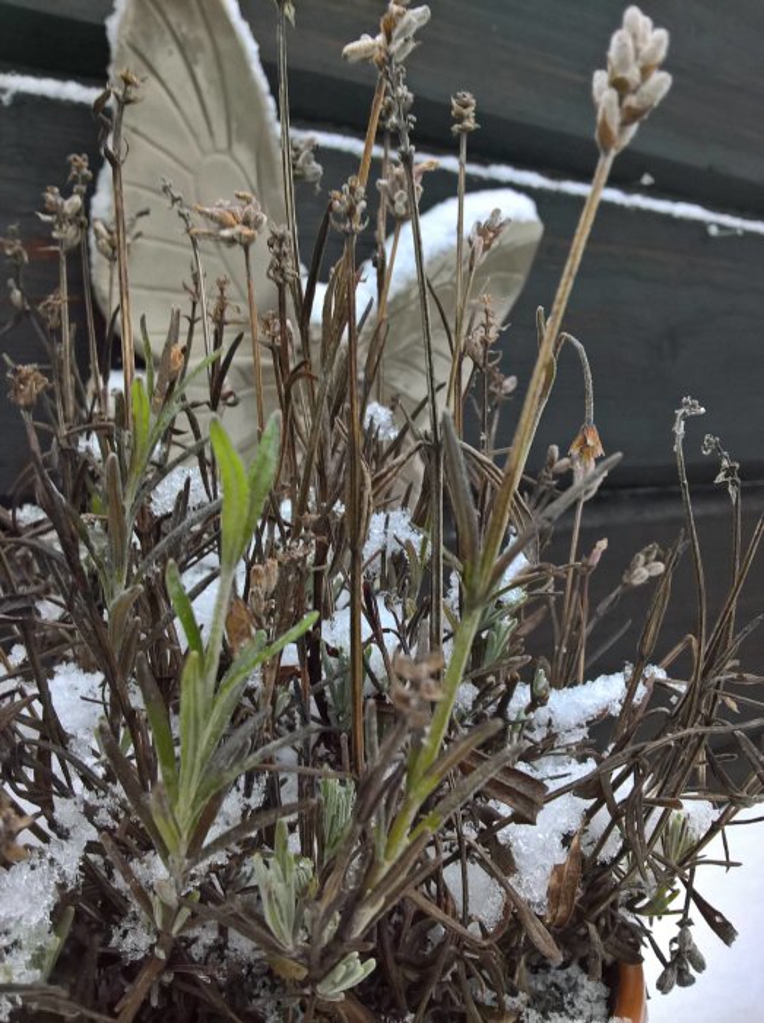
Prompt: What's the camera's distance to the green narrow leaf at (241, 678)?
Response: Depth: 0.245 m.

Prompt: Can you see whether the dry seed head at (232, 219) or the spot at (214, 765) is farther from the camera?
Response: I'd go with the dry seed head at (232, 219).

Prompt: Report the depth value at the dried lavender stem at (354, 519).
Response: Close to 0.285 m.

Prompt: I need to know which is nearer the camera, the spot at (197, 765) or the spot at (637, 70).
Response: The nearer one is the spot at (637, 70).

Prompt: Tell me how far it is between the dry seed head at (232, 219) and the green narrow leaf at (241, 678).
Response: Best guess: 0.140 m.

